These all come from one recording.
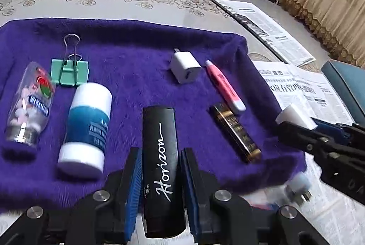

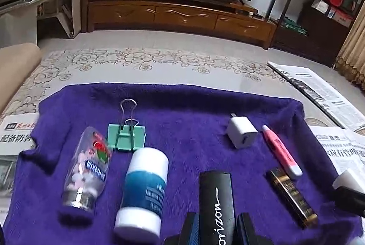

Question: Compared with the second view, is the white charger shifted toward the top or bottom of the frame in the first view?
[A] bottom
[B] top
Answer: [B] top

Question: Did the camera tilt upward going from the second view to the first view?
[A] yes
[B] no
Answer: [B] no

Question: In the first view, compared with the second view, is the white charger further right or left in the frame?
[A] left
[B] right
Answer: [A] left

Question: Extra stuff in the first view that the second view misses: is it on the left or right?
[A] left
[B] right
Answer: [B] right

